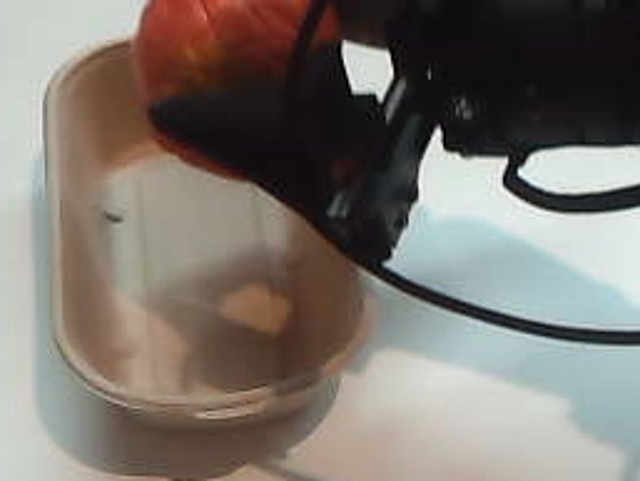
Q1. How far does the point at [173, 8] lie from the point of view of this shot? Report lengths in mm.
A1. 370 millimetres.

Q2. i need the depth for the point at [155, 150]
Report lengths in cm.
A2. It's roughly 50.2 centimetres from the lens.

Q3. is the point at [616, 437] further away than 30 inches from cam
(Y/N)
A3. N

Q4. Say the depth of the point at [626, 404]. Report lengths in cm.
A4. I'd estimate 43.0 centimetres.

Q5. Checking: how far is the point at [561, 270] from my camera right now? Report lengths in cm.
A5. The point at [561, 270] sits about 47.2 centimetres away.

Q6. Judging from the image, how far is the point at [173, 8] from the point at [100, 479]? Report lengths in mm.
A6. Estimated: 166 millimetres.

